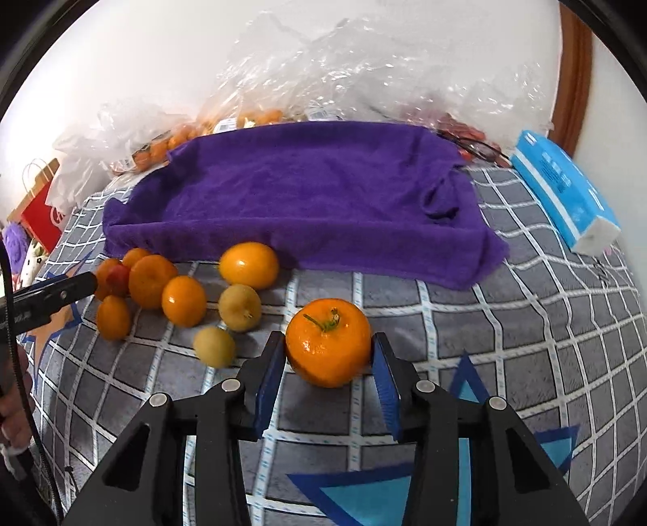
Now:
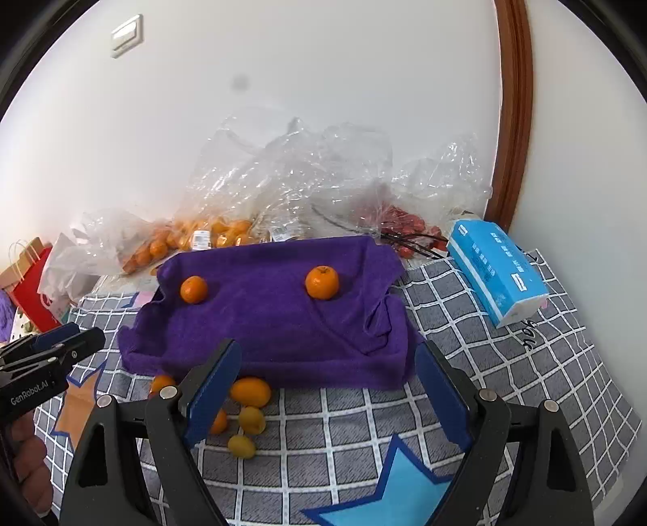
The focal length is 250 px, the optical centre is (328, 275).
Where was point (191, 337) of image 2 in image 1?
[191, 212]
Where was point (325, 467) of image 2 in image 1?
[346, 401]
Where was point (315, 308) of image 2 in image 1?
[356, 184]
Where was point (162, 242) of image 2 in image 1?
[182, 137]
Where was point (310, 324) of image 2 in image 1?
[347, 198]
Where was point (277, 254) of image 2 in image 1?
[314, 134]
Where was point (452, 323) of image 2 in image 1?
[524, 229]
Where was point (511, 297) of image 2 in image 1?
[591, 210]
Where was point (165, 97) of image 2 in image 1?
[203, 0]
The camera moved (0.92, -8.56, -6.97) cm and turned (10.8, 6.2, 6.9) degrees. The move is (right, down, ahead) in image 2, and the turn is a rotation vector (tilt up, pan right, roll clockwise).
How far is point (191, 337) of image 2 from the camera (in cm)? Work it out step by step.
Match in image 1: (191, 212)
Lens distortion: too large to triangulate
Depth ~ 28.4 cm
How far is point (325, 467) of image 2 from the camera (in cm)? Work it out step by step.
Match in image 1: (346, 401)
Lens distortion: too large to triangulate
Depth ~ 17.3 cm
